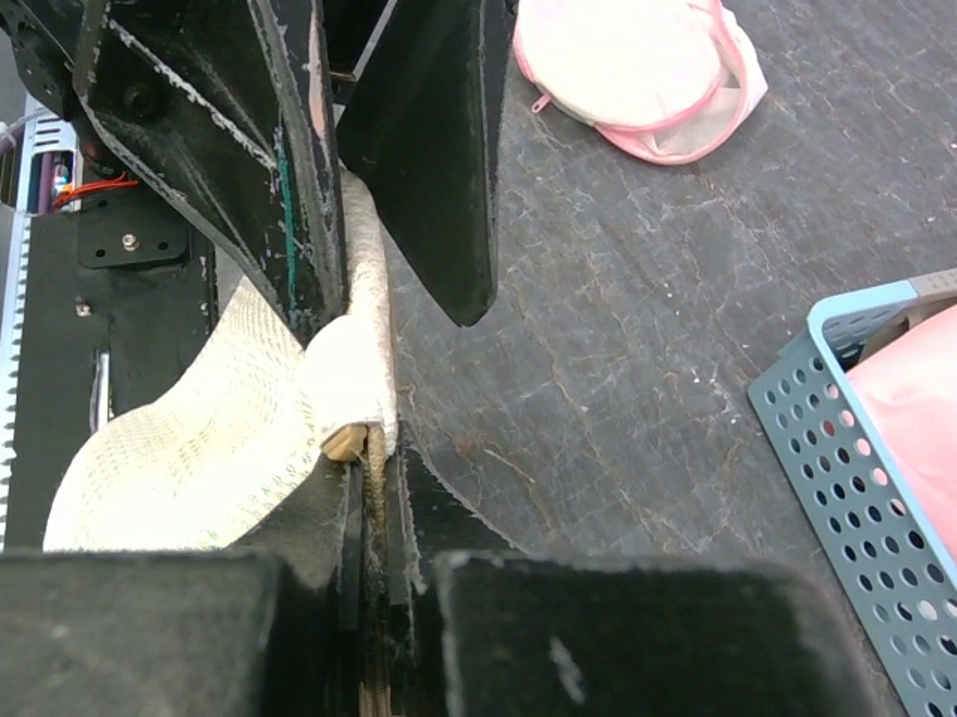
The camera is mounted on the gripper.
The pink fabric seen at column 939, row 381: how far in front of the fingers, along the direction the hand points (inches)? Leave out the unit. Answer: 4.4
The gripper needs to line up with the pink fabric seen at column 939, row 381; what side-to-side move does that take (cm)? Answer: right 27.9
